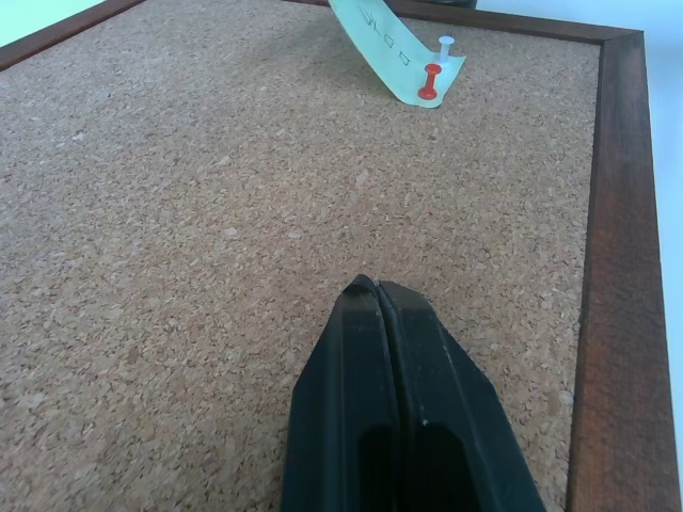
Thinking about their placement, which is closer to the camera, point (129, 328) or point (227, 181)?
point (129, 328)

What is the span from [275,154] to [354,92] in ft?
0.17

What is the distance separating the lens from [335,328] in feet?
0.26

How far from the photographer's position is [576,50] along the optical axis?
0.662 ft

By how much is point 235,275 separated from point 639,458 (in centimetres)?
9.9

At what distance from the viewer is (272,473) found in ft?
0.27

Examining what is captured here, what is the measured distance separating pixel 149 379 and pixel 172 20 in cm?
22.1

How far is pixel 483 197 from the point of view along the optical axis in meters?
0.13

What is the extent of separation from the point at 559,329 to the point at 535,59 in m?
0.15

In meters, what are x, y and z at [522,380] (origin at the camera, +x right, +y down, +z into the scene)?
(0.040, 0.027, 0.094)

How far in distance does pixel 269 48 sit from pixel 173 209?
11.9cm

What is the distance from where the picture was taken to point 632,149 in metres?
0.15

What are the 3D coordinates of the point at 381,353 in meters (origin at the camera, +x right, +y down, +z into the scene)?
(0.006, 0.016, 0.070)

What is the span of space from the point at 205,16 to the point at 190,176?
0.15m

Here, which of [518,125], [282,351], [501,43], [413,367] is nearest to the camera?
[413,367]

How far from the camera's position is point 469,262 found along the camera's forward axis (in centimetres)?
11.6

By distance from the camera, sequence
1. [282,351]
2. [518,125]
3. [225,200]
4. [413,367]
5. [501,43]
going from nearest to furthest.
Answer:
[413,367] < [282,351] < [225,200] < [518,125] < [501,43]

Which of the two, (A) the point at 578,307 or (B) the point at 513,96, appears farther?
(B) the point at 513,96

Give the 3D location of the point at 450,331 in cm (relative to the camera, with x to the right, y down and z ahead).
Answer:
(2.6, 1.7, 10.2)

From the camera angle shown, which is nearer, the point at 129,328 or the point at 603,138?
the point at 129,328

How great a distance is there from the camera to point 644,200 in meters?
0.13

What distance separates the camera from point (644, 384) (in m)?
0.09

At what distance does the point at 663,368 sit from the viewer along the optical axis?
93 mm
